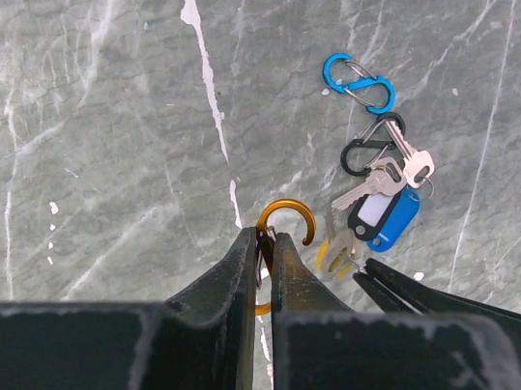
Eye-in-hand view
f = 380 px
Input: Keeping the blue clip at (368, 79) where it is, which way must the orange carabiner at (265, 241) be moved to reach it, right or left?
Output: Right.
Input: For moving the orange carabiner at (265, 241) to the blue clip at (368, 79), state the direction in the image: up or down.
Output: Up.
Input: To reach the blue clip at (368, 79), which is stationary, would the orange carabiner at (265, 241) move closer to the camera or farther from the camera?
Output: Farther.
